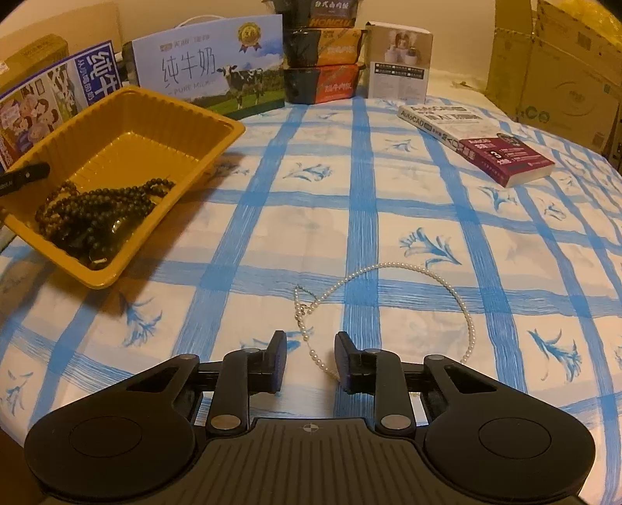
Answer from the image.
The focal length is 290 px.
Of the tray at (x=163, y=97) and the book at (x=478, y=136), nearest the camera position is the tray.
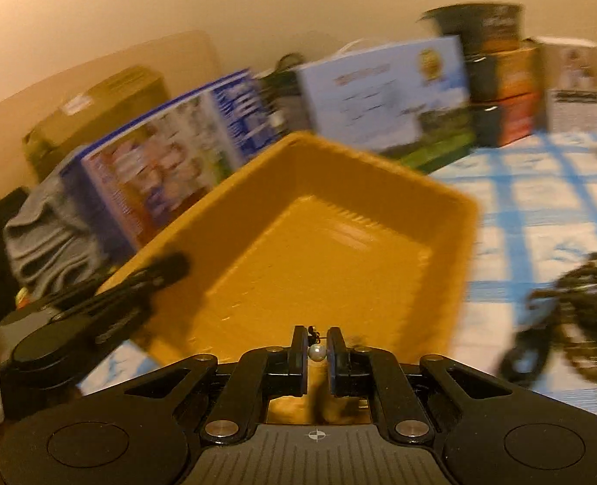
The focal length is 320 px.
Of pixel (x=359, y=382) and the tray at (x=317, y=235), nearest the camera position is pixel (x=359, y=382).
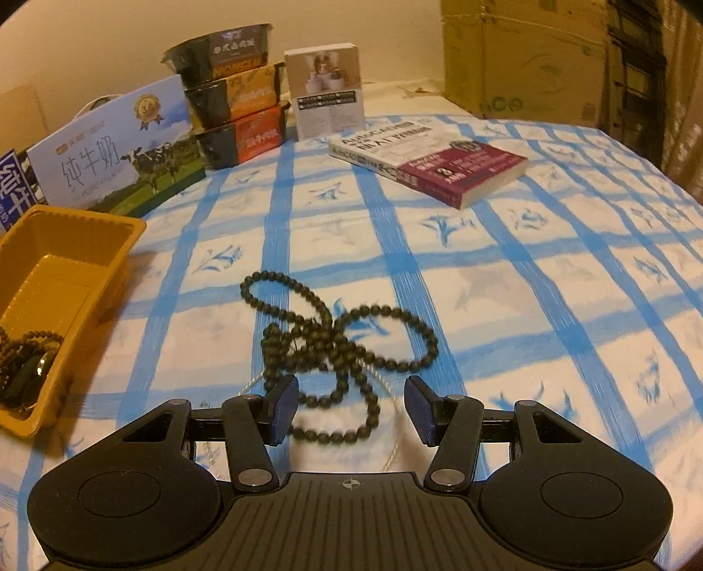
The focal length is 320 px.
Of the small white box at (x=327, y=90) and the book at (x=431, y=163), nearest the camera position is the book.
